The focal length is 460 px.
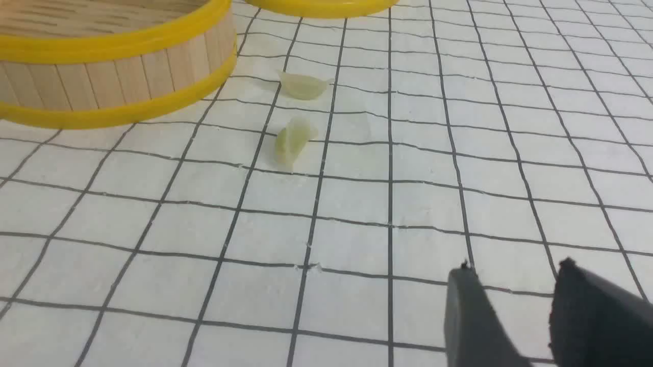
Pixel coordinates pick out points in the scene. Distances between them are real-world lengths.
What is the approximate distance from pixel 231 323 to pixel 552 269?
0.17 metres

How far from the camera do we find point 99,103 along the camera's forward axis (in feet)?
1.08

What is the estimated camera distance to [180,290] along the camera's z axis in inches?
9.58

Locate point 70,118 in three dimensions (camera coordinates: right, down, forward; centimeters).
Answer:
(-19.1, -5.3, 33.4)

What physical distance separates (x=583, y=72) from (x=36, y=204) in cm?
44.2

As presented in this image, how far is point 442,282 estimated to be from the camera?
0.820 ft

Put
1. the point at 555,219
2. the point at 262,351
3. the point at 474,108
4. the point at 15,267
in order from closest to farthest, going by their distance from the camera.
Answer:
the point at 262,351
the point at 15,267
the point at 555,219
the point at 474,108

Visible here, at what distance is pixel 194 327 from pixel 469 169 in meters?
0.20

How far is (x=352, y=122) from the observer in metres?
0.36

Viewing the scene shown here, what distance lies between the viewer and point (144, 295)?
24.0cm

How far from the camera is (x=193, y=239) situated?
269 millimetres

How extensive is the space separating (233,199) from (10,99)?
180 millimetres

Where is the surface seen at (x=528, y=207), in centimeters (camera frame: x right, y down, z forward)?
(12.1, 1.0, 29.2)

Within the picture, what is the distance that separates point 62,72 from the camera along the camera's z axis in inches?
12.21

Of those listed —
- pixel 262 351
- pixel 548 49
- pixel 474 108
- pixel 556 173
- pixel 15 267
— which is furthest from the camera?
pixel 548 49

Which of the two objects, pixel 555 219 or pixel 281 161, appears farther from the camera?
pixel 281 161

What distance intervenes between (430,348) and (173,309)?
129 millimetres

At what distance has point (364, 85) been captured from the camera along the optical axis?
1.298 ft

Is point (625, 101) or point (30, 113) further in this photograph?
point (625, 101)

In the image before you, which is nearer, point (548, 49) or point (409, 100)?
point (409, 100)

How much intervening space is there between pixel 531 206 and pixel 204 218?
0.667 feet

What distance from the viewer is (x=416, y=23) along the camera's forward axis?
48.9 cm

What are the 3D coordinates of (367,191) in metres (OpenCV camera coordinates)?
(0.020, 0.000, 0.301)
